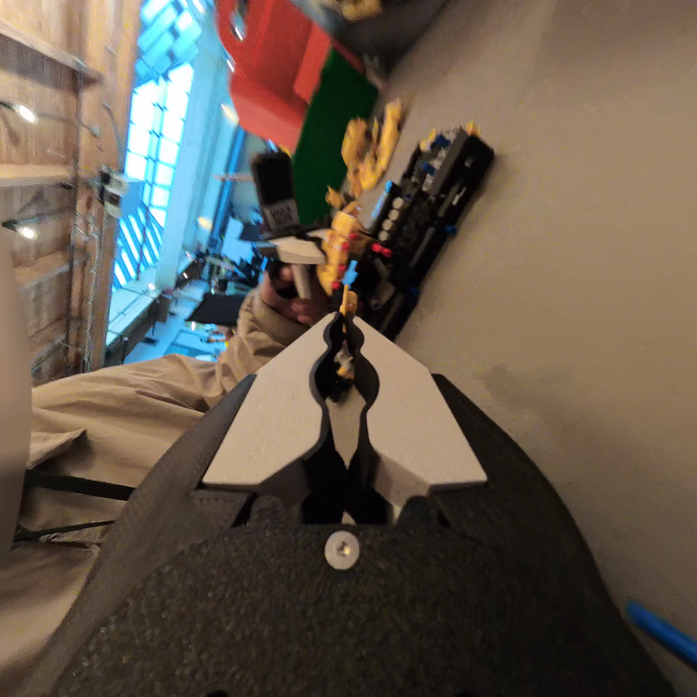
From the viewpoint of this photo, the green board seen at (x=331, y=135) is 54.8 cm away.
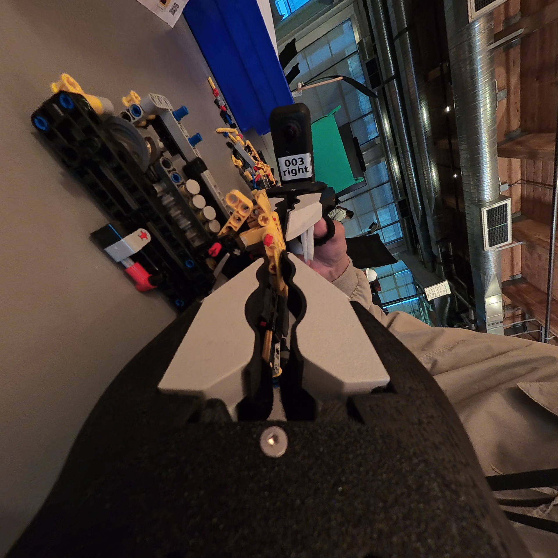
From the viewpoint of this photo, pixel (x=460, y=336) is 44.0 cm away.
